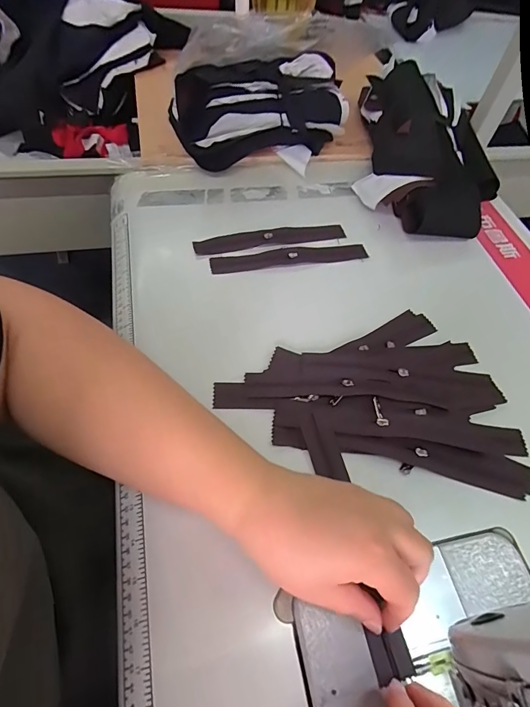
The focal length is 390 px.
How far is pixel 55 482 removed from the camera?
1.249 feet

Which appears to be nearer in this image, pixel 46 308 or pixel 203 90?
pixel 46 308

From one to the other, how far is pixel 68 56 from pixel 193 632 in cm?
81.3

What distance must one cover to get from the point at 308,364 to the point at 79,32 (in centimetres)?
74.0

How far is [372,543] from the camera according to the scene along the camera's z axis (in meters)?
0.228

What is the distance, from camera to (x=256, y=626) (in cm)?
26.3

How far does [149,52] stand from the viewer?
0.659 metres

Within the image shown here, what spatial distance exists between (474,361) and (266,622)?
0.305m

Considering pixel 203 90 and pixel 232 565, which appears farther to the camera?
pixel 203 90

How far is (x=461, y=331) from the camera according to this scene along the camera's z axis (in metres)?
0.442

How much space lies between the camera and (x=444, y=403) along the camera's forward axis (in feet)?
1.190

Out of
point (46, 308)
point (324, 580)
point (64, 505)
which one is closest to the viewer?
point (324, 580)

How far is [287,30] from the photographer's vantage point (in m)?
0.509

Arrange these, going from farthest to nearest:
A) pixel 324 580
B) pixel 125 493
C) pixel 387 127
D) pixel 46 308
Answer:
pixel 387 127 → pixel 125 493 → pixel 46 308 → pixel 324 580

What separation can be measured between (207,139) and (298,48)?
188 mm

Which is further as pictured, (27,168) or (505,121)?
(505,121)

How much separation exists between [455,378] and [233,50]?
47.8cm

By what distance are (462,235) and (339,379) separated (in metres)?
0.278

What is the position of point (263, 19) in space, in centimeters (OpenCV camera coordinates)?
(-0.2, -42.5, 50.0)

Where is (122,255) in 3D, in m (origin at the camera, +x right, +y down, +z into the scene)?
(-0.165, -0.114, 0.455)

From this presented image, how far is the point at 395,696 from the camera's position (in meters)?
0.231

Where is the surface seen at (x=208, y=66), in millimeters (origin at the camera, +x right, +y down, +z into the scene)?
(-76, -387, 531)

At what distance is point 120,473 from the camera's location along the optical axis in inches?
10.22
